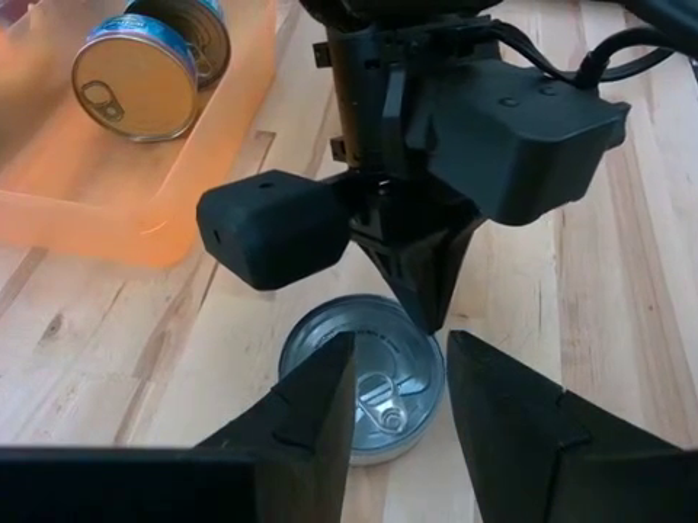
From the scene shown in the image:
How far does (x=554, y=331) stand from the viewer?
0.927ft

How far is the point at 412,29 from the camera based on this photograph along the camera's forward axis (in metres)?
0.16

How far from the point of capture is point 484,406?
83 mm

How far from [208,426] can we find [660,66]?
50.3 cm

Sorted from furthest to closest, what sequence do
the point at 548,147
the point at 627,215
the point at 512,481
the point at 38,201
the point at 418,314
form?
the point at 627,215 > the point at 38,201 > the point at 418,314 > the point at 548,147 > the point at 512,481

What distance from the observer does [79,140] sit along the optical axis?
1.268 ft

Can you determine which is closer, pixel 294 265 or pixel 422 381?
pixel 294 265

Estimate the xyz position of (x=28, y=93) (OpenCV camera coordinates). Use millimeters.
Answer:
(-257, -135, 382)

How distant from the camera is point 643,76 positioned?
0.43 meters

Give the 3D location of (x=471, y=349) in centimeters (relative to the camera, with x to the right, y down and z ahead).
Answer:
(2.5, 1.8, 9.4)

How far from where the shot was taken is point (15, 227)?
29.8 centimetres

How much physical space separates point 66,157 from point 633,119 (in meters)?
0.47

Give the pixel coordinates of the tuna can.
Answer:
(364,398)

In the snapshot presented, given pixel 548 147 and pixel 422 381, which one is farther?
pixel 422 381

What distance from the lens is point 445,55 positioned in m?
0.17

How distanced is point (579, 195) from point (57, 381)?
0.28 metres

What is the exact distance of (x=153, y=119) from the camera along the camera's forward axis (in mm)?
369

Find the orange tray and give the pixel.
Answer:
(66, 189)

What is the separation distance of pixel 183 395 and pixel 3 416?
97 mm
